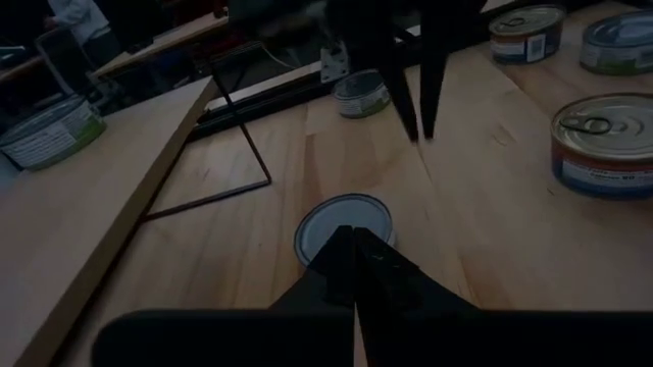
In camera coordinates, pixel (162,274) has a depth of 365 millimeters.
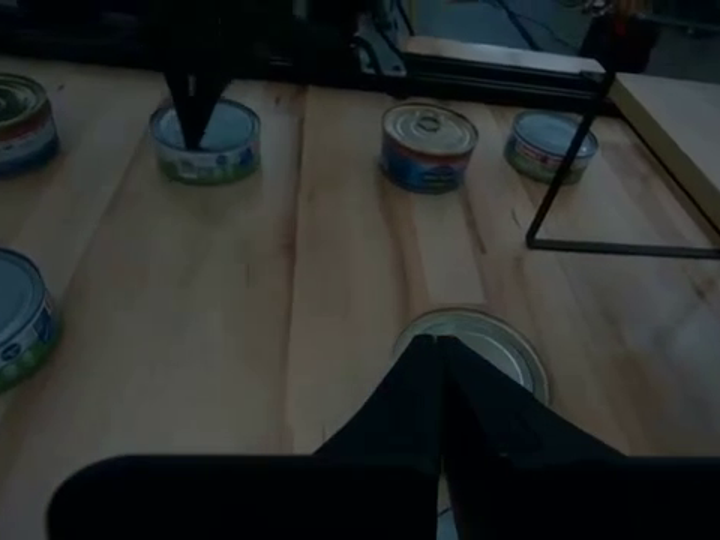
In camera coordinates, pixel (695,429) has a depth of 281 millimeters.
